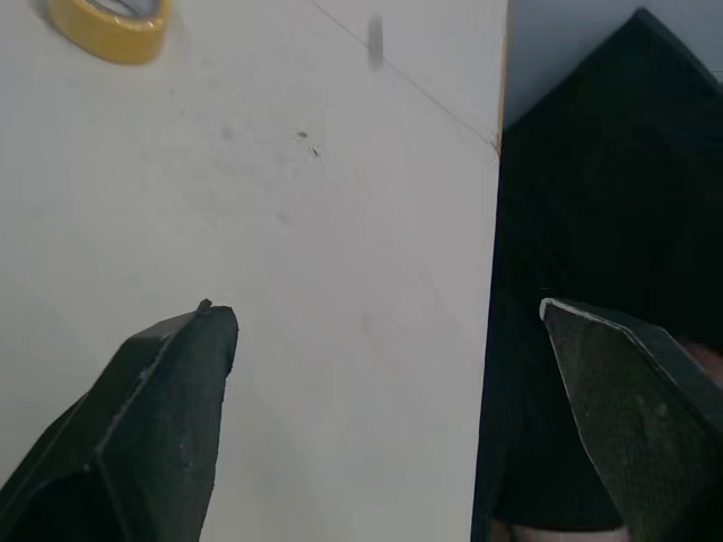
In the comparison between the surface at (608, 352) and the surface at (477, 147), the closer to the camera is the surface at (608, 352).
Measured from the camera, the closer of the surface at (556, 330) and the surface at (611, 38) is the surface at (556, 330).
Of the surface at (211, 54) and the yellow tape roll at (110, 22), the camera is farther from the surface at (211, 54).
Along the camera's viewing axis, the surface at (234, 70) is 233 mm out.
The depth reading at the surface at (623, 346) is 73 mm.
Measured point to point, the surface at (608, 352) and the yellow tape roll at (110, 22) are 210 mm apart.
